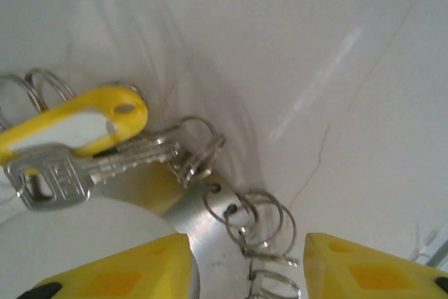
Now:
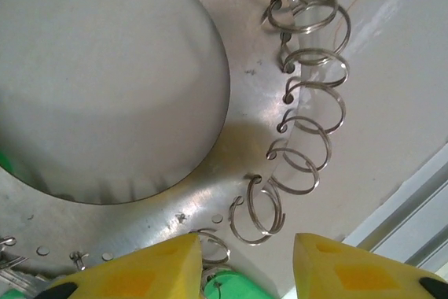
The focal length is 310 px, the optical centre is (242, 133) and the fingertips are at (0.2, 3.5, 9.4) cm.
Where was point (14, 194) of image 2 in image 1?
out of view
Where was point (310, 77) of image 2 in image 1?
[268, 263]
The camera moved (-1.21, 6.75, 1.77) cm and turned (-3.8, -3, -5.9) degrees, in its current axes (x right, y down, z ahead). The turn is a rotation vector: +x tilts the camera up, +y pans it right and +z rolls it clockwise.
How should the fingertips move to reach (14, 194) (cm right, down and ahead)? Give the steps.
Match in image 1: out of view, so can't triangulate
Depth by eye: about 11.7 cm
Right of the camera = (x - centre x) * depth / focal length = (14 - 242) * 11.7 / 310 = -8.6 cm
Down from the camera = (y - centre y) * depth / focal length = (194 - 133) * 11.7 / 310 = 2.3 cm
Offset = (right, down, depth) - fingertips = (-8.6, 2.3, 11.7) - (0.2, 3.5, 9.4) = (-8.8, -1.2, 2.3) cm
Between the fingers? no
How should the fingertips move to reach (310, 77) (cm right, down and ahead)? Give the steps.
Match in image 1: (268, 263)
Lens distortion: small
Without the rotation = (268, 263) rotated by (3.8, 3, 5.9) degrees = (271, 243)
Disparity in y = 243 - 77 = 166 px
Pixels from centre = 243 - 133 = 110 px
Depth = (focal length * move down - pixels from centre * move ahead) / disparity = (310 * 6.75 - 110 * 1.77) / 166 = (2092.5 - 194.7) / 166 = 1897.8 / 166 = 11.4 cm
Right of the camera = (x - centre x) * depth / focal length = (310 - 242) * 11.4 / 310 = 2.5 cm
Down from the camera = (y - centre y) * depth / focal length = (77 - 133) * 11.4 / 310 = -2.1 cm
Offset = (right, down, depth) - fingertips = (2.5, -2.1, 11.4) - (0.2, 3.5, 9.4) = (2.3, -5.6, 2.0) cm
Between the fingers? no
